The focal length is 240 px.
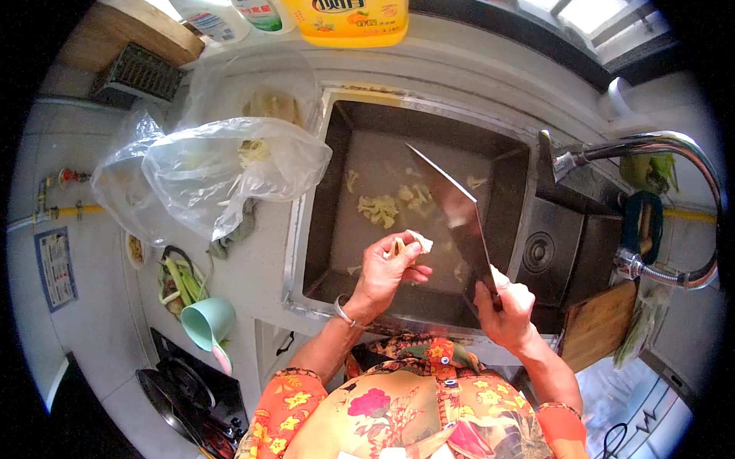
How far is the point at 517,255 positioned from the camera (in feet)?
1.214

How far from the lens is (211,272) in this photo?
1.454 feet

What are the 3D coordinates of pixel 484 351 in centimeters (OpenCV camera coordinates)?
(25.1, 25.9, 41.8)

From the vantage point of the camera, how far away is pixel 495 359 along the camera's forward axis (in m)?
0.428

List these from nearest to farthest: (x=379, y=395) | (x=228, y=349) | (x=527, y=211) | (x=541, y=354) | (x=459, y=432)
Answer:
(x=459, y=432) < (x=379, y=395) < (x=541, y=354) < (x=527, y=211) < (x=228, y=349)

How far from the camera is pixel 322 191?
0.548 m

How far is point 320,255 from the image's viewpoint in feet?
1.838

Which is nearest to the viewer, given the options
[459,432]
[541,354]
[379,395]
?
[459,432]

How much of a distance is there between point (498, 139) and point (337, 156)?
1.270 feet

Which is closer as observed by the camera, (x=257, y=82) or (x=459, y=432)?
(x=459, y=432)

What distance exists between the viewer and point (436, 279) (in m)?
0.538

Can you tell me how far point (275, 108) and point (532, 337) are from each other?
491 mm

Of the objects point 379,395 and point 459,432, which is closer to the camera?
point 459,432

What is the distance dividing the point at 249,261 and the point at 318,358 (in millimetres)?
248

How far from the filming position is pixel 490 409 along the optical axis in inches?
6.85

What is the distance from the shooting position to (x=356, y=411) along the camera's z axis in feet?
0.613

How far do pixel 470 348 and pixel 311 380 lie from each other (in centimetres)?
32.7

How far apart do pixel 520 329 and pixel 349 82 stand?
45.9 centimetres

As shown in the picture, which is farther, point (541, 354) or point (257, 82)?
point (257, 82)

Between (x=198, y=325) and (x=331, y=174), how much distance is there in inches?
17.40

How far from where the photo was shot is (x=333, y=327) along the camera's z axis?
29.8 centimetres

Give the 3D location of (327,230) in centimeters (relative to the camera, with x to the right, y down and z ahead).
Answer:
(-9.3, 0.2, 55.6)

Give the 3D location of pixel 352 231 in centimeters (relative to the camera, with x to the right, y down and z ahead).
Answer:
(-3.6, 0.5, 55.5)
